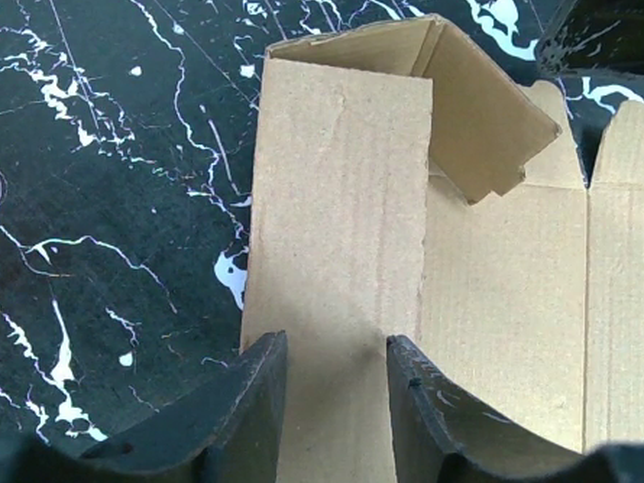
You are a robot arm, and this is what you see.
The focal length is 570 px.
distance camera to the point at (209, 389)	10 cm.
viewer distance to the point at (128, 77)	26 cm.
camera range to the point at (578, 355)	24 cm.
